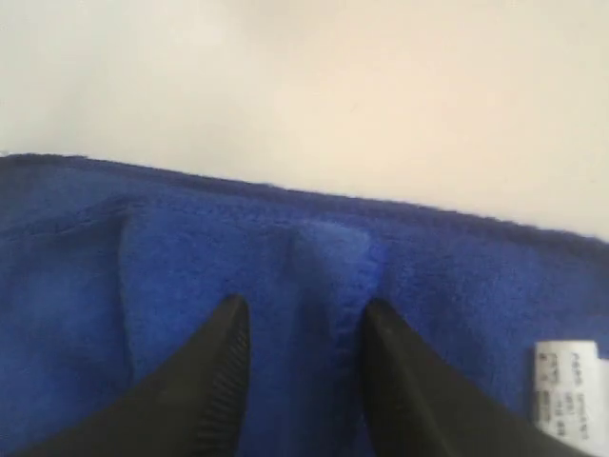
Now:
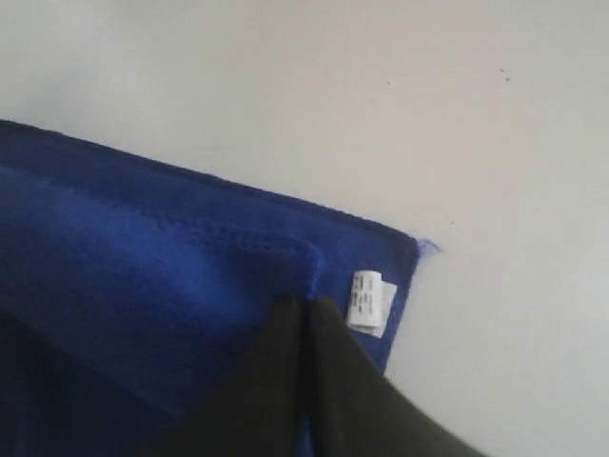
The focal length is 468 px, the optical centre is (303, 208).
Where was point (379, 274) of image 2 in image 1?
[590, 346]
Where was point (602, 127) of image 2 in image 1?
out of view
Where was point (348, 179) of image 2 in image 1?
[496, 149]
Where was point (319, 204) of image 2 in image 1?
[444, 205]
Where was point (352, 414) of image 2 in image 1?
on the gripper
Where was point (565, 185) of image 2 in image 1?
out of view
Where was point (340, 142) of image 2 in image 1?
[470, 81]
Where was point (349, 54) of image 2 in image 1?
out of view
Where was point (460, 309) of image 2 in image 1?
out of view
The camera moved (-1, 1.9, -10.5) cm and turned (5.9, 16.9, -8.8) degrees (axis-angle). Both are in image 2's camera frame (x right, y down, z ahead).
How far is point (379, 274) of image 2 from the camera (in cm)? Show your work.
In image 1: (590, 346)
Lens distortion: small
Without the rotation = (590, 346) rotated by (-5.9, -16.9, 8.8) degrees = (407, 410)
Shift in y = 410 - 274 = 136 px
Pixels from centre = 410 - 208 = 202 px
Depth = (focal length * move down - pixels from centre * move ahead) / shift = (468 * 1.9 - 202 * (-10.5)) / 136 = (889.2 - (-2121)) / 136 = 3010.2 / 136 = 22.1 cm
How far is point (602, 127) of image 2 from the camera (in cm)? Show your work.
In image 1: out of view, so can't triangulate
Depth by eye: about 24.5 cm
